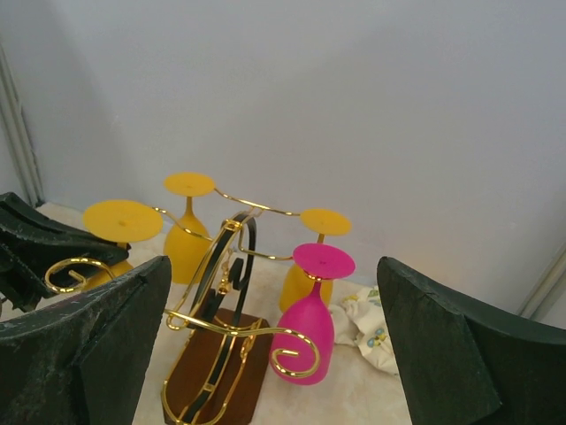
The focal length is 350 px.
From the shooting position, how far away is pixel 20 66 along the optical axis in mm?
747

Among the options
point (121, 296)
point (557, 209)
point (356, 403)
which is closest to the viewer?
point (121, 296)

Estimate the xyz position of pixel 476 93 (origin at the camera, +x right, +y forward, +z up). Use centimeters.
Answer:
(31.8, 56.4, 20.0)

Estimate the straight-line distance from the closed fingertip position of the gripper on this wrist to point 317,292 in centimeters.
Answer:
29.3

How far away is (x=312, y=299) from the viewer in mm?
432

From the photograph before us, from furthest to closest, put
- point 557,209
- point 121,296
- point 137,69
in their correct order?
point 137,69, point 557,209, point 121,296

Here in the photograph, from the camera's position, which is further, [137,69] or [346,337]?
[137,69]

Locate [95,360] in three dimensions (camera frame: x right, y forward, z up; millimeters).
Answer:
(-48, 88, -37)

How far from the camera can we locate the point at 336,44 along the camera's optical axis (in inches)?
22.76

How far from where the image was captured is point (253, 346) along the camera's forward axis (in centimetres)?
58.6

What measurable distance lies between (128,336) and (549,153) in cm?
70.2

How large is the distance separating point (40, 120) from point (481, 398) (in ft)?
3.252

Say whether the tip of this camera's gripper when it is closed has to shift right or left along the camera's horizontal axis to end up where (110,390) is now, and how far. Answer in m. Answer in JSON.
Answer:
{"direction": "left", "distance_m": 0.045}

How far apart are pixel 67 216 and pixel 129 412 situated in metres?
0.897

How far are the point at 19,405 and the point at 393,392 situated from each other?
60.2 centimetres

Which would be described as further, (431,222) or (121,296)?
(431,222)

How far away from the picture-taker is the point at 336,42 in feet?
1.889

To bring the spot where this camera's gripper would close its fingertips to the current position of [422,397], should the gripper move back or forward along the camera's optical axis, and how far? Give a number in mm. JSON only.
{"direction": "back", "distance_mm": 45}

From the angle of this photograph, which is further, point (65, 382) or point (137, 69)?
point (137, 69)

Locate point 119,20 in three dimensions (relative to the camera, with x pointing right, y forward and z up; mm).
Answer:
(-307, 645, 366)

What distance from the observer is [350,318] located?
0.630m

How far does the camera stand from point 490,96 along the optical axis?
0.561m

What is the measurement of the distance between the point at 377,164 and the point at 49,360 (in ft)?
2.121

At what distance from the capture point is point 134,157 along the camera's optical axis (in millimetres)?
791

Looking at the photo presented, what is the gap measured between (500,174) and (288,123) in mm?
396

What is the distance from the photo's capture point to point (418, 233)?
2.330 ft

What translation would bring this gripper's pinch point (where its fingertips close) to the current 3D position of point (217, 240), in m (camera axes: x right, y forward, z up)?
(-0.066, 0.220, -0.006)
